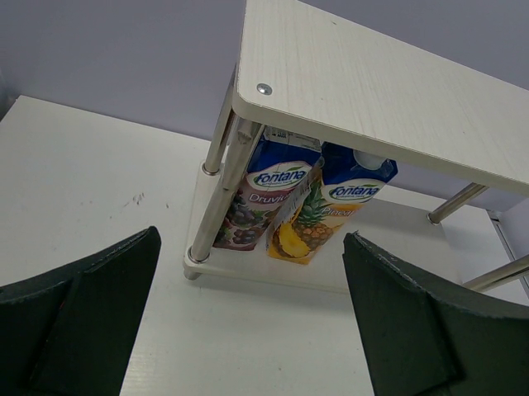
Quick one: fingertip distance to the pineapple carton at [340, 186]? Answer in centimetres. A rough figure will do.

Looks like 21 centimetres.

